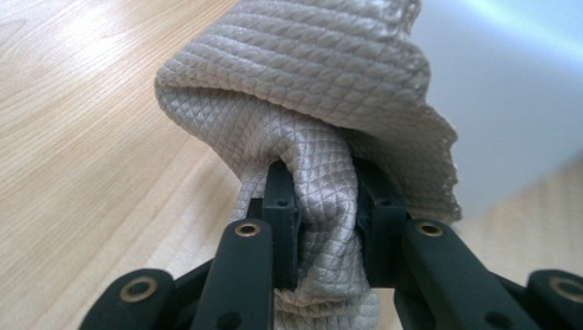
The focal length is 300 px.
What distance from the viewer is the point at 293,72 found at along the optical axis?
0.259 feet

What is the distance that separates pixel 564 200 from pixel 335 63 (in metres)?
0.213

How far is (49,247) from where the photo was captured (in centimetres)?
13.4

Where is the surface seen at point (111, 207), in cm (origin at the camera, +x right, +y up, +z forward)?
(-8.9, -2.1, 14.8)

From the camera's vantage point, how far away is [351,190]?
0.275ft

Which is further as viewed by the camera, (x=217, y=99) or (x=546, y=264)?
(x=546, y=264)

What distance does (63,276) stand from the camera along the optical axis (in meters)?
0.129

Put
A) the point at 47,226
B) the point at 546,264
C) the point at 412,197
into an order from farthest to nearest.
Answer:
the point at 546,264 > the point at 47,226 > the point at 412,197

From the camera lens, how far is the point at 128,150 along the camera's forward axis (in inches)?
6.50

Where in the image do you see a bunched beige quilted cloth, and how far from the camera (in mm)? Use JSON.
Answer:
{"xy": [322, 165], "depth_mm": 85}

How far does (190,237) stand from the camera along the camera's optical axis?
147 mm

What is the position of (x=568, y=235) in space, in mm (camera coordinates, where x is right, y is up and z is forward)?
(168, -43, 182)

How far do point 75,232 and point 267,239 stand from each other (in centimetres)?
12.0

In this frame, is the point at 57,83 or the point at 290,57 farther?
the point at 57,83

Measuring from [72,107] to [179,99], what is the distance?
0.105 metres

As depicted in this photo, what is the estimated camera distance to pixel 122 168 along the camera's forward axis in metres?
0.159

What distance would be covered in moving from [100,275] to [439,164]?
5.63 inches

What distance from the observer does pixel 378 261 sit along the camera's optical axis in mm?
79
